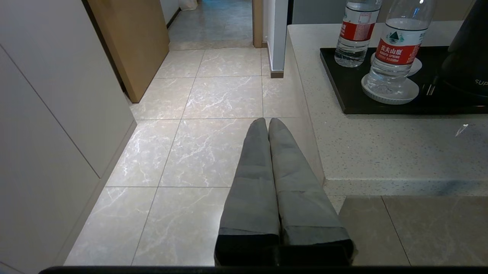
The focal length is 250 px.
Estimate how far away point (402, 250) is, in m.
1.076
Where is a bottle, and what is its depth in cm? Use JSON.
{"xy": [361, 12], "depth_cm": 48.2}
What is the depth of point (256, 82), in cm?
225.7
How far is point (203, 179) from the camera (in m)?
1.449
